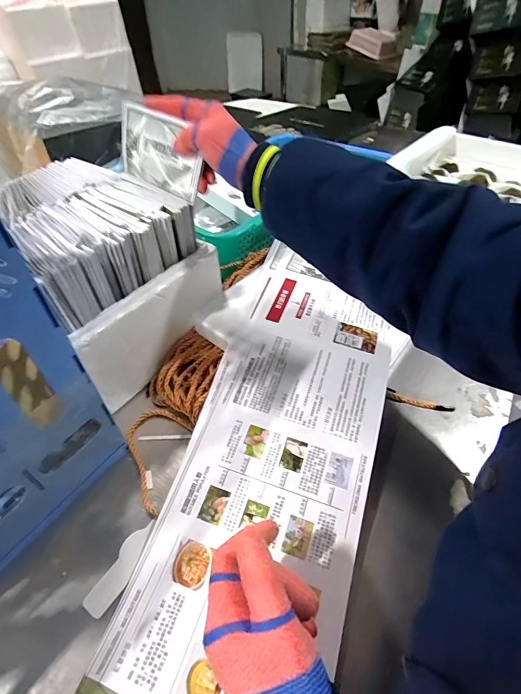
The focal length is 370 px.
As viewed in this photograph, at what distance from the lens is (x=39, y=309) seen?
10.14 inches

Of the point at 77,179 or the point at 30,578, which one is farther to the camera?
the point at 77,179

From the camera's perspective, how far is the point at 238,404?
15.16 inches

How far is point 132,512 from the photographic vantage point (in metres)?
0.35

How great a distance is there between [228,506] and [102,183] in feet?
1.32

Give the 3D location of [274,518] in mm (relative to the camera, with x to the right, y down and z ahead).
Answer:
(12, 152, 327)

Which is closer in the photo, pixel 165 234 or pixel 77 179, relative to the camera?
pixel 165 234

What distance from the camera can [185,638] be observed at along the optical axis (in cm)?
27.6

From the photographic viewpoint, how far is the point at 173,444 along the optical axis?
0.40m

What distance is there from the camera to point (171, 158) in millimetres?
422

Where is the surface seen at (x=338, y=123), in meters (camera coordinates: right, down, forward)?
(0.242, -0.697, 1.149)

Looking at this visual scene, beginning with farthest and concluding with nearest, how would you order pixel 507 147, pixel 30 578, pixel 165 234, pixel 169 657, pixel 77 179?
pixel 507 147 > pixel 77 179 > pixel 165 234 > pixel 30 578 > pixel 169 657

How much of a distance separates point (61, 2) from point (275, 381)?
2.16 metres

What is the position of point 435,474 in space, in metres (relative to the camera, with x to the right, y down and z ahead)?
(0.176, 0.127, 0.370)

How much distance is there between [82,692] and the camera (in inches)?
10.10

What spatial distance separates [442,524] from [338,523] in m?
0.10

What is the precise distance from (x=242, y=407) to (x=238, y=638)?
0.667 ft

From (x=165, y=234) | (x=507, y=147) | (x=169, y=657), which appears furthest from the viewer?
(x=507, y=147)

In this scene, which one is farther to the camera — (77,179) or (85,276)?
(77,179)

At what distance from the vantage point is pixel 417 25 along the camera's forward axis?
7.036 ft

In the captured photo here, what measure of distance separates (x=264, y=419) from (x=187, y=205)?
9.84 inches

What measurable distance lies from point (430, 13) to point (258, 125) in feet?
5.57

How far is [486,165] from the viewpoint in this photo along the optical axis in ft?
2.15
